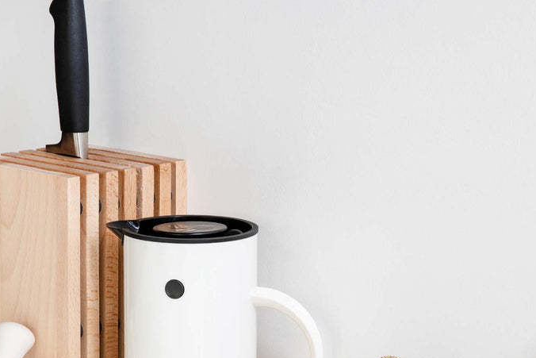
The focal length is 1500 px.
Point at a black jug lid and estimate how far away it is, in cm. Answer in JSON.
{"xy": [185, 229], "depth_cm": 139.8}
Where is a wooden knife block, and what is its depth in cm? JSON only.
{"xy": [61, 287], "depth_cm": 145.5}
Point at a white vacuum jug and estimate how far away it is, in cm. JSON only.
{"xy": [194, 351], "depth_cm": 138.0}
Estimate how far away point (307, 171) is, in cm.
143.9
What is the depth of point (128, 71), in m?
1.57
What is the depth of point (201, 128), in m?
1.52
